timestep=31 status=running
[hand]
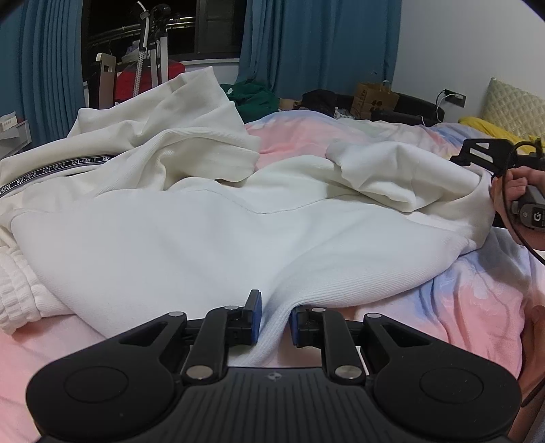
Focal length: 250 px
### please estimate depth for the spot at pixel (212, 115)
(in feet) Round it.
1

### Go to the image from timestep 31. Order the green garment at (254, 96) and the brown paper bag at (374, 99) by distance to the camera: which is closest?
green garment

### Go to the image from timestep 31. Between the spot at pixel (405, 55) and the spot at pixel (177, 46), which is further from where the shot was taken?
spot at pixel (405, 55)

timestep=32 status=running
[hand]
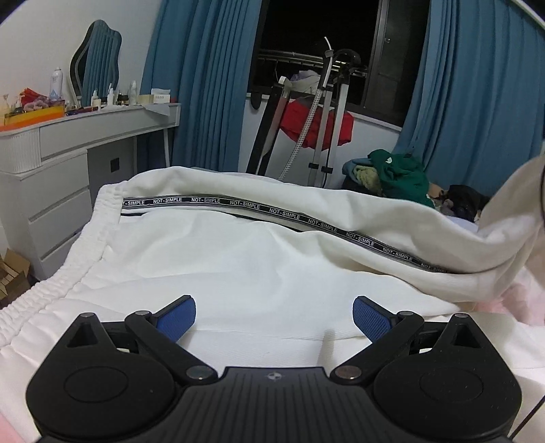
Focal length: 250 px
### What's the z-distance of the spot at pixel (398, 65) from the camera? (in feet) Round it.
5

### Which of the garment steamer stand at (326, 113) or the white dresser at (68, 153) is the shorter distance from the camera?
white dresser

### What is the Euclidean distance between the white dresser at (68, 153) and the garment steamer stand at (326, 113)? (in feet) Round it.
4

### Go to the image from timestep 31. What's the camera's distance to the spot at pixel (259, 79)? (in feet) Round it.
5

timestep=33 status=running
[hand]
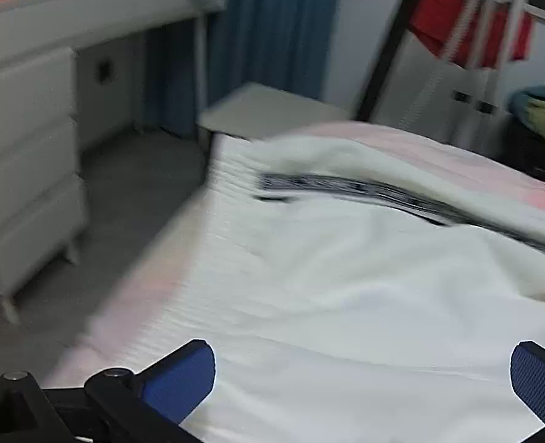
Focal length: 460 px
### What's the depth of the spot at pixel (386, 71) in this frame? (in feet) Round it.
4

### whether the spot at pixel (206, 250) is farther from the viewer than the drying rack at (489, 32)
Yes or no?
No.

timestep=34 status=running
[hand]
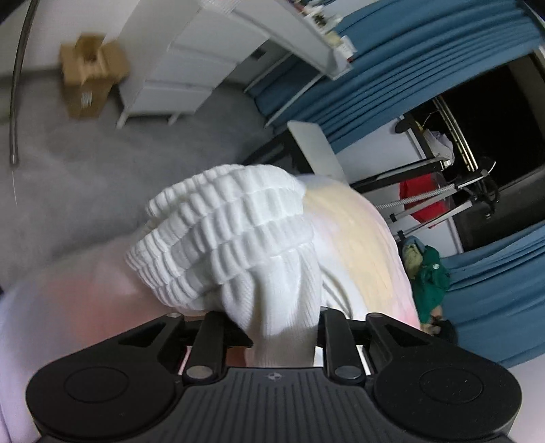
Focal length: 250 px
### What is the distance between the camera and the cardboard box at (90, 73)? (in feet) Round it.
2

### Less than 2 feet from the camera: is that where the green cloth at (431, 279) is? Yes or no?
No.

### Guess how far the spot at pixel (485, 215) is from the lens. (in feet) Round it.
5

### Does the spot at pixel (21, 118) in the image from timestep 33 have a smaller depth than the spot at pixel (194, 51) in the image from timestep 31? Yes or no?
Yes.

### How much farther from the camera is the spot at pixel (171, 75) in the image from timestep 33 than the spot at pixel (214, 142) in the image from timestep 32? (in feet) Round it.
1

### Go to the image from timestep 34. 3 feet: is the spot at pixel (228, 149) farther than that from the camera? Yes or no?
Yes.

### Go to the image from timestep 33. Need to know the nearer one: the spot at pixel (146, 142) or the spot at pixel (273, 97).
spot at pixel (273, 97)

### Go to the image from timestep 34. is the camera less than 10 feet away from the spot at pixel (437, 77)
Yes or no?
Yes.

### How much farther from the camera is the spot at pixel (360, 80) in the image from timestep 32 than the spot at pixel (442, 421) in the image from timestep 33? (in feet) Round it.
5

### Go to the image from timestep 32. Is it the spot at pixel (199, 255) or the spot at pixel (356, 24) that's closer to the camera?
spot at pixel (199, 255)

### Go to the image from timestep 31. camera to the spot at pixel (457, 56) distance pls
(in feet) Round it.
4

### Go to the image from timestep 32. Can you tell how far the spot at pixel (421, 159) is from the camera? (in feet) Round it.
5

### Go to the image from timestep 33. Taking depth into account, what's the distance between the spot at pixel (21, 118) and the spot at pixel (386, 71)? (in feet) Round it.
3

